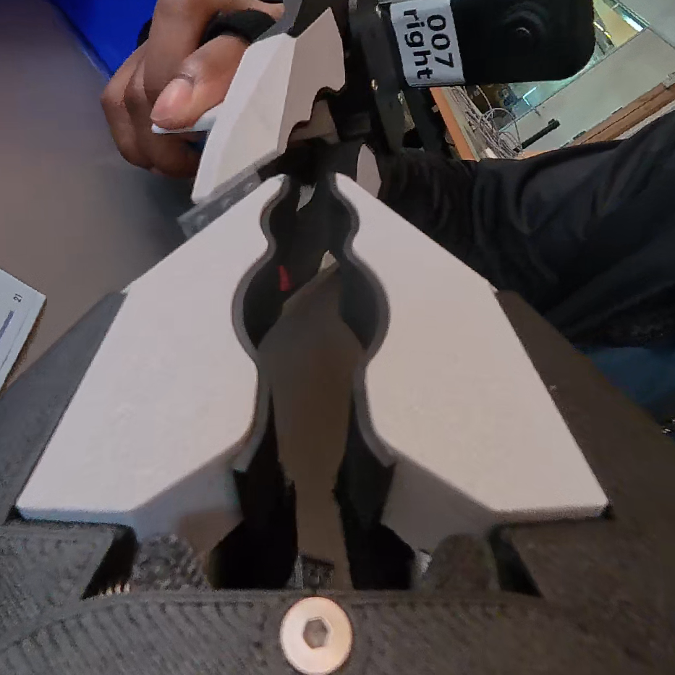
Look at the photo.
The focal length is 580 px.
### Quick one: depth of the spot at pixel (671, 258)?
357 mm

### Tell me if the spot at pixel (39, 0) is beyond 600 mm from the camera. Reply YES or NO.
NO

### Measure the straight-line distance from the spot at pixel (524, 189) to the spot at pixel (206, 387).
409 mm

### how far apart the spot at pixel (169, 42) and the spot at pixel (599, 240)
317 mm

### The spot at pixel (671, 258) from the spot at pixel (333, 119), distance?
242 mm

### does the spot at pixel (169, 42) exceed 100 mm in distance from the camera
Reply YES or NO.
YES

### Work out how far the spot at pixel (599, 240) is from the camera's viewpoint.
397 mm

